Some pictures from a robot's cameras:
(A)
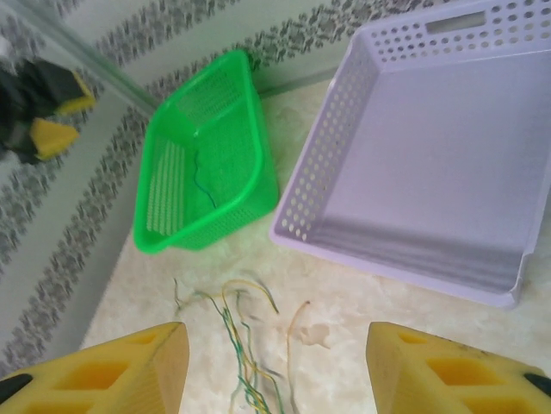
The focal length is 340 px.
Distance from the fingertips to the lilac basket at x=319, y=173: 374 millimeters.
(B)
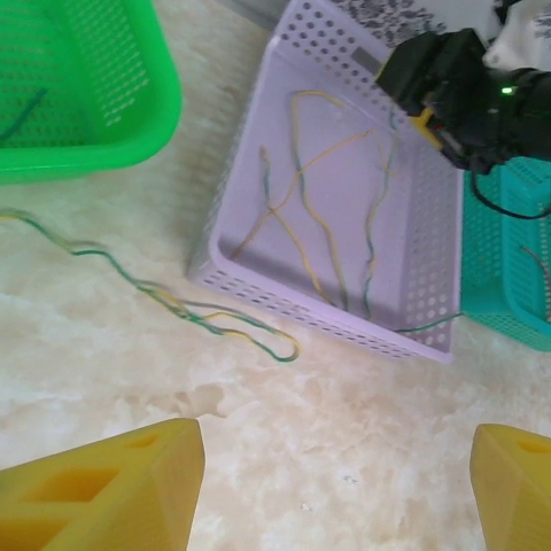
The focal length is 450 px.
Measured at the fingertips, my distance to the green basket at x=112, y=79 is 355 millimeters.
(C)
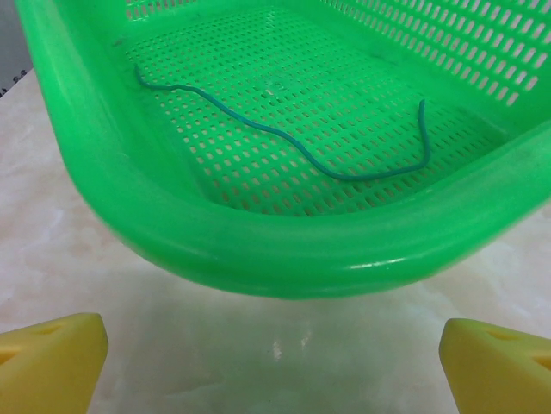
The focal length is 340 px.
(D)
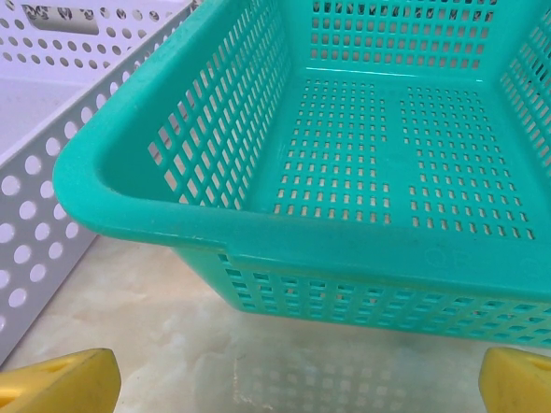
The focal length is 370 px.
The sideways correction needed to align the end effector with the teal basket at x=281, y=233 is 5 millimeters left.
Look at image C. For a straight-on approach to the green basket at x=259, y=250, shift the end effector 3 millimeters left and 37 millimeters up.
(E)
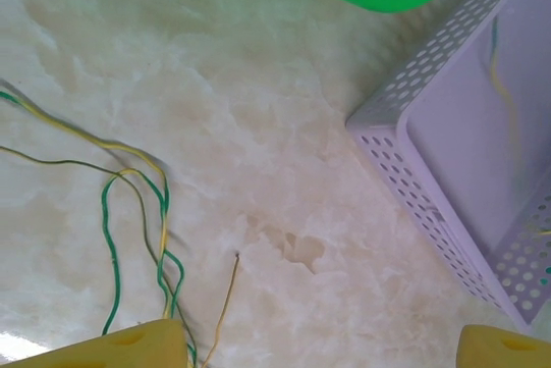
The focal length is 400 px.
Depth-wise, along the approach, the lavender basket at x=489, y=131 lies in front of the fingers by 336 millimeters.
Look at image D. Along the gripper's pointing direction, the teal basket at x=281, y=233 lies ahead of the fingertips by 14 millimeters.
